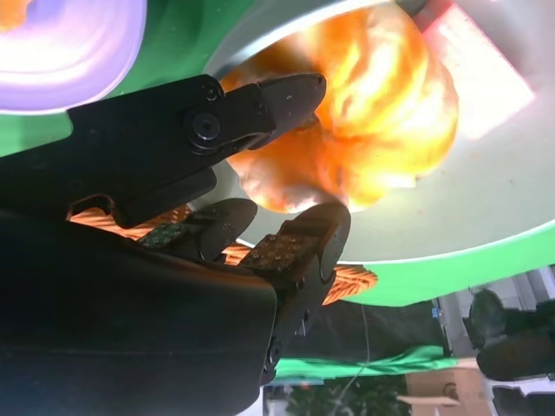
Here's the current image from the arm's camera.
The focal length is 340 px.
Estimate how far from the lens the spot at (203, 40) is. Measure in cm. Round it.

That's 19 cm.

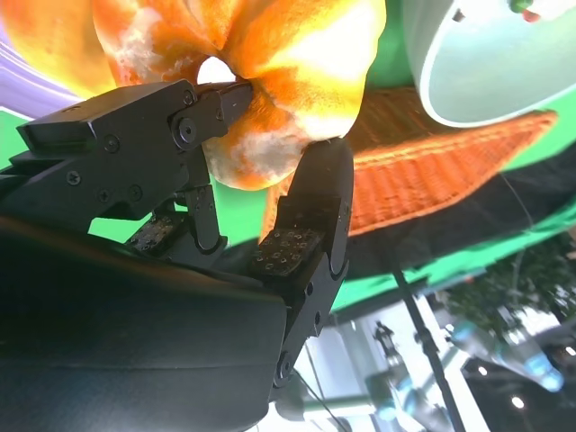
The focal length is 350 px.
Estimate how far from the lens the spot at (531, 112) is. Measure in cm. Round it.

That's 31 cm.

